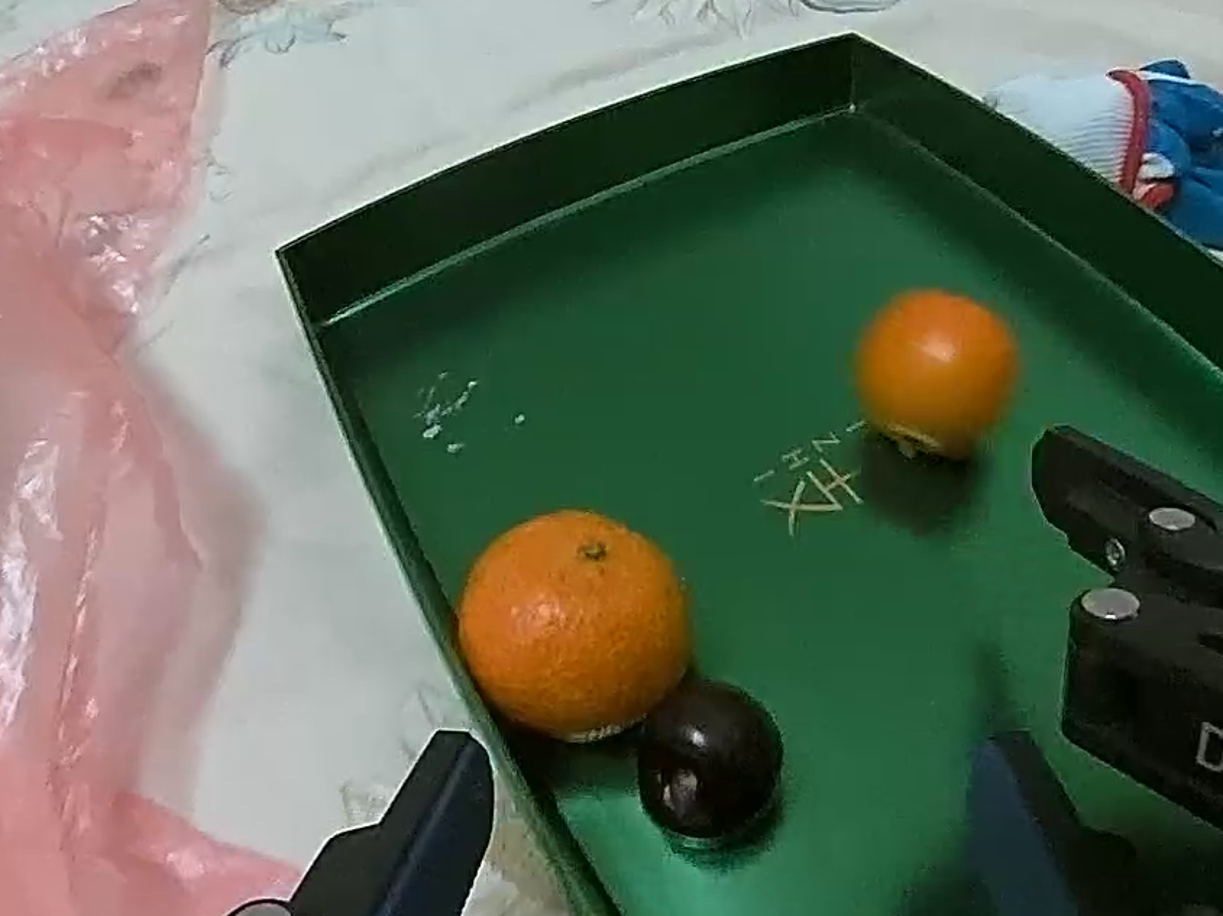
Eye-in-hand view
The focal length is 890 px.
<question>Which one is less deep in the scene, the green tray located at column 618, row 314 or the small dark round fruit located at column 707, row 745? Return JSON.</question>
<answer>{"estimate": "small dark round fruit"}</answer>
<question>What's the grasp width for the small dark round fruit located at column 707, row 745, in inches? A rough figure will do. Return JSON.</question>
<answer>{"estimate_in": 1}</answer>
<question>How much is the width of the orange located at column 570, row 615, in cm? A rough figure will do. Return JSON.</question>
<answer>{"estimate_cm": 4}</answer>
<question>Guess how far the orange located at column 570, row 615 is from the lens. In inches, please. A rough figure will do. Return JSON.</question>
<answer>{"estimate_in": 6}</answer>
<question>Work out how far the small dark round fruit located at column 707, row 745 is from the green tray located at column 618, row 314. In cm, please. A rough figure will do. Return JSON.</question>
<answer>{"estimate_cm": 14}</answer>
